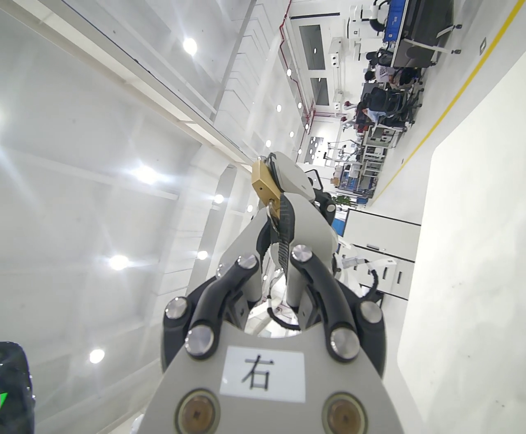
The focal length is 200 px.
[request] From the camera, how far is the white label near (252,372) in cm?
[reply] ~5.6 cm
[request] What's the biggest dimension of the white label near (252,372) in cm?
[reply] ~2.5 cm
